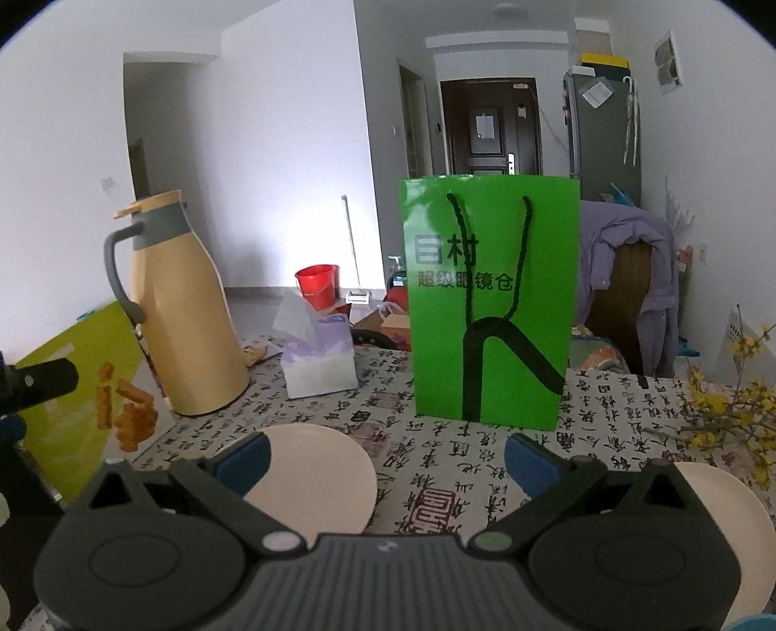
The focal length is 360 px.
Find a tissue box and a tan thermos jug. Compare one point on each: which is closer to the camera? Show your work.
Tissue box: at (321, 367), depth ≈ 49.5 cm
Tan thermos jug: at (179, 307), depth ≈ 42.7 cm
Depths: 42.7 < 49.5
Closer: tan thermos jug
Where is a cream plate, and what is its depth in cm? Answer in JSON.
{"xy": [319, 485], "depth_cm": 36.9}
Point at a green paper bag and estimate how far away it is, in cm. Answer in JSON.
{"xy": [491, 246], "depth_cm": 33.2}
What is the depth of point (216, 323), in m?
0.479
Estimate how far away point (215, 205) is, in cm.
317.8
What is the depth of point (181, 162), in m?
3.059
